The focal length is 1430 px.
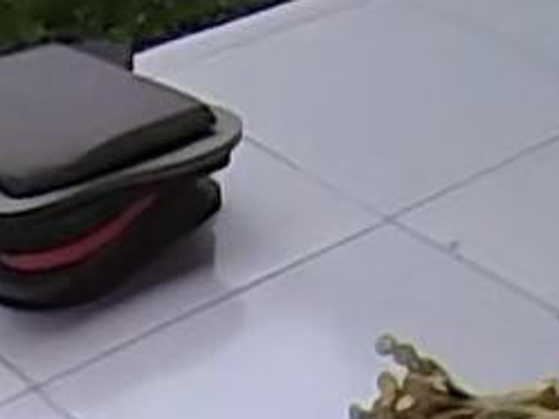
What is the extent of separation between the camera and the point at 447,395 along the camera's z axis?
0.807 meters

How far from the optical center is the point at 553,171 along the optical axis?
136.7 centimetres

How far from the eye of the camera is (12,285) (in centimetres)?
116.7

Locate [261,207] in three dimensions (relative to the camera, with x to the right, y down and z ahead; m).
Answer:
(-0.017, -0.002, 1.341)

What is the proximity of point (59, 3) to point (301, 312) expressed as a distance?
45.72 inches

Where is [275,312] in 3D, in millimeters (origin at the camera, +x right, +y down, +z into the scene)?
(-4, 90, 1239)

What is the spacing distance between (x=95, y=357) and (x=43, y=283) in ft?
0.281

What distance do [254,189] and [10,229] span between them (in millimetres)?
280

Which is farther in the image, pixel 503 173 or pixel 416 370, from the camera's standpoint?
pixel 503 173

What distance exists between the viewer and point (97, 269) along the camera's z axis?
120.8 cm

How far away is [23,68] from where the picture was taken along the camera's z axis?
1280mm

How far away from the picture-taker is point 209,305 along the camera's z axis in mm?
1196

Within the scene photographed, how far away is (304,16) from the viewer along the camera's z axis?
1.619 metres

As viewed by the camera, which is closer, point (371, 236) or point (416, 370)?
point (416, 370)

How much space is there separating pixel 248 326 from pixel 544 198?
1.098 feet

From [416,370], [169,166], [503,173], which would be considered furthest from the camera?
[503,173]

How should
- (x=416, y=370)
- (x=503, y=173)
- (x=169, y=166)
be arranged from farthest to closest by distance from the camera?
(x=503, y=173), (x=169, y=166), (x=416, y=370)

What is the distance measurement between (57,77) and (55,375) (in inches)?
12.65

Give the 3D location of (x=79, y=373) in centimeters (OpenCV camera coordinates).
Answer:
(-15.5, 12.8, 112.0)

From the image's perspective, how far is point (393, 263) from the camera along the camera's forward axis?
50.44 inches

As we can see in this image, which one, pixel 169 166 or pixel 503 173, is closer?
pixel 169 166

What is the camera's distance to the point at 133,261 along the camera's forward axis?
48.39 inches

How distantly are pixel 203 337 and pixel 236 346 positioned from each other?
1.50 inches
